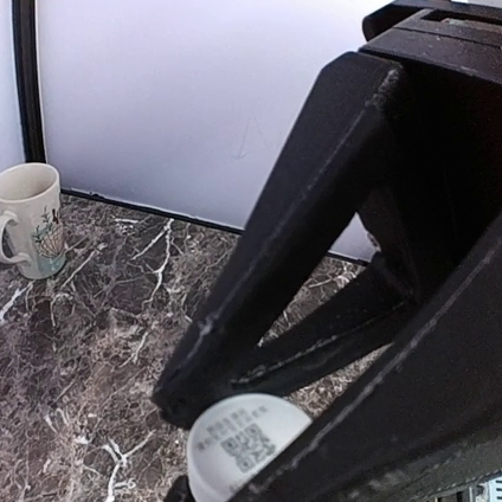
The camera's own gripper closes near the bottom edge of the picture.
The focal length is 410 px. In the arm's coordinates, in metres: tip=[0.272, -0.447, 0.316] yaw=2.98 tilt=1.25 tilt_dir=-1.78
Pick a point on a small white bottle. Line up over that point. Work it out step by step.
Small white bottle: pixel (231, 445)
Going straight down, the gripper lands at: (254, 490)
Offset right in the image ≈ -0.010 m
Offset up in the image ≈ -0.002 m
Image right, in the arm's axes = (cos(yaw), sin(yaw)) = (cos(2.98), sin(2.98)) = (-0.987, 0.161)
Image up, in the arm's axes = (-sin(yaw), cos(yaw)) = (-0.161, -0.987)
Move = offset right × image right + offset up × image up = -0.010 × (-0.987, 0.161) + (-0.002) × (-0.161, -0.987) = (0.010, 0.000) m
Goal = tip + move = (0.272, -0.447) + (0.010, 0.000) = (0.282, -0.447) m
Length of the move = √(0.010² + 0.000²) = 0.010 m
Lined up to begin with (within 0.02 m)? 0.010 < 0.02, so yes
